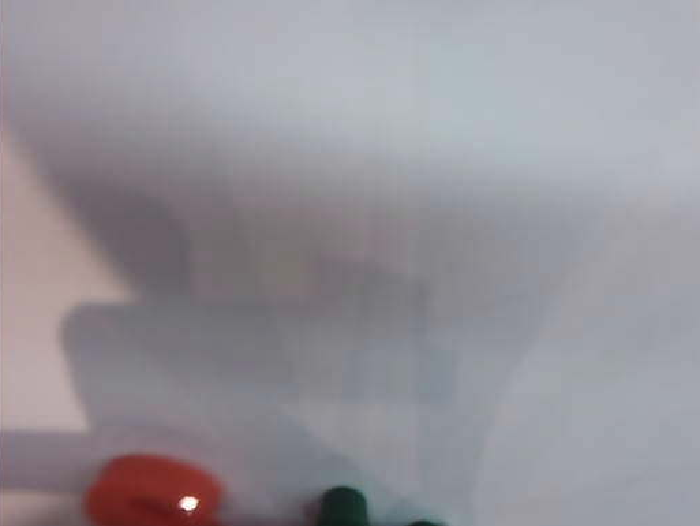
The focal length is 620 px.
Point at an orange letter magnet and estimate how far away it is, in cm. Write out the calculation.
Location: (152, 521)
Edge pixels: (88, 521), (221, 521)
Size in pixels = 221 - 88 = 133 px
True size ≈ 2.0 cm
Depth = focal length × true size / size in pixels = 620 × 2.0 / 133 = 9.3 cm
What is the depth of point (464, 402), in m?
0.09
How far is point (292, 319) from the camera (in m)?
0.08
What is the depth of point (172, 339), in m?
0.08
